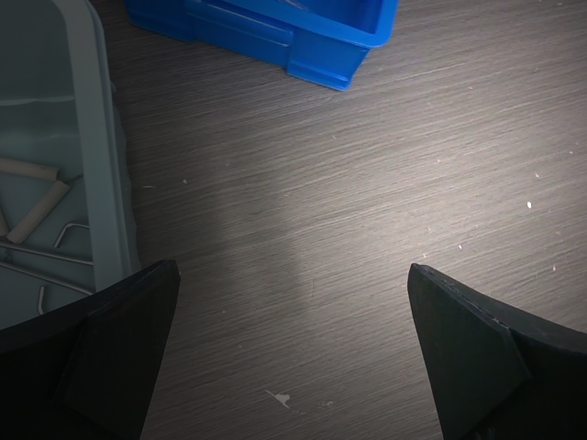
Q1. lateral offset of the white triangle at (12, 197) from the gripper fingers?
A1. Left by 8.2 inches.

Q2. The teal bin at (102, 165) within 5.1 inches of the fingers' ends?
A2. Yes.

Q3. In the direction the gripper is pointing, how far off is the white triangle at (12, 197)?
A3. 4.7 inches.

